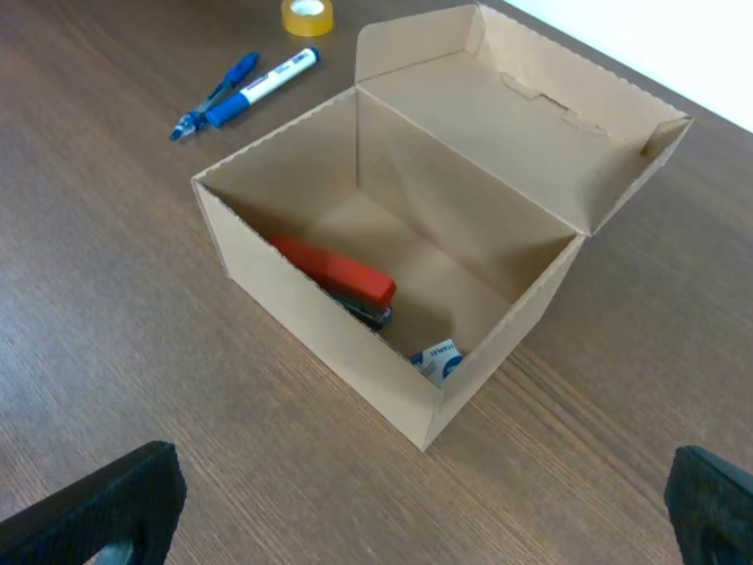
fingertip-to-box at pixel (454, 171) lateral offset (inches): right: 0.6
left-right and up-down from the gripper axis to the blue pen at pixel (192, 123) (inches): left: 8.3; up: 0.5
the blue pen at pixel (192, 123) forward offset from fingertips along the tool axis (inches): 15.5
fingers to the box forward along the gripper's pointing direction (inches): 10.7
